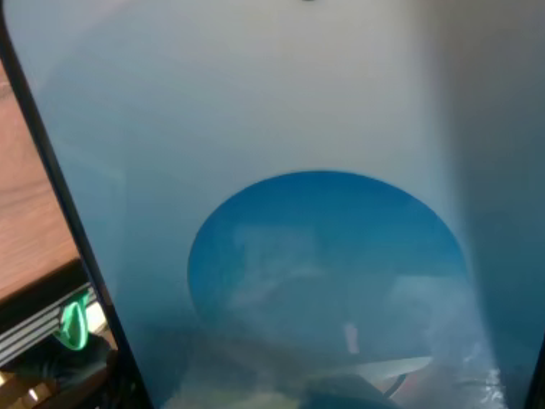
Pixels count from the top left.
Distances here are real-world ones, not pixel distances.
- Between pixel (532, 97) and pixel (528, 68), what's the distance? Roughly is fine. Say it as you would aloud.
- four millimetres
- Depth estimate for pixel (299, 252), please. Roughly is fine. Say it as you would aloud.
- sixty-seven millimetres
- Judging from the image, how far is pixel (51, 232) from pixel (378, 241)? Roughly is fine. Say it as you would aloud.
- three hundred ten millimetres
- Which lies at a shorter distance from the camera: pixel (401, 366) or pixel (532, 97)?
- pixel (532, 97)
- Determine the additional camera distance of pixel (51, 232) over pixel (378, 241). Roughly is fine. Say it as you would aloud.
- two hundred sixty-six millimetres
